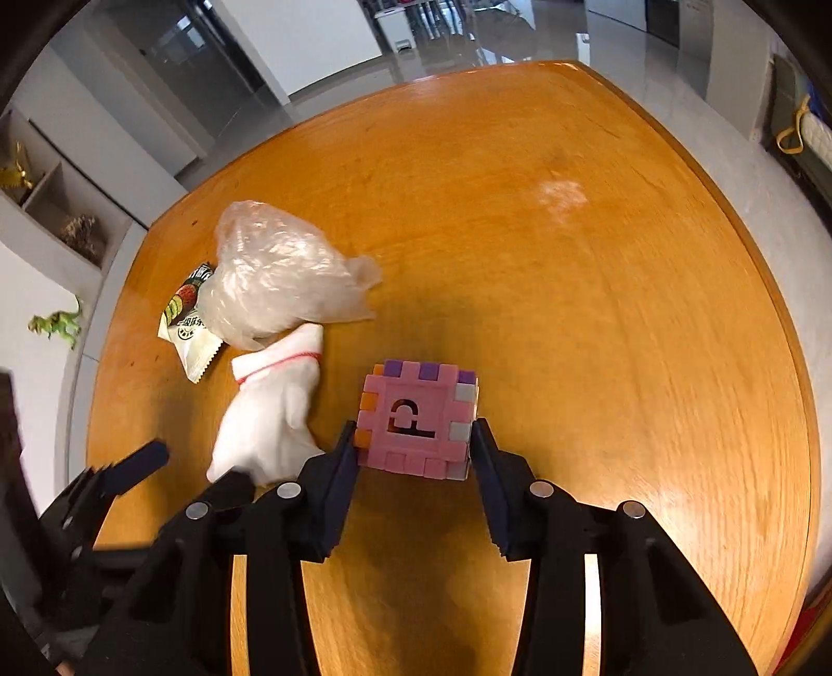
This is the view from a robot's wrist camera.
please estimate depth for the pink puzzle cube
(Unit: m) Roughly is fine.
0.11
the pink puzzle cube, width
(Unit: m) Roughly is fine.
0.04
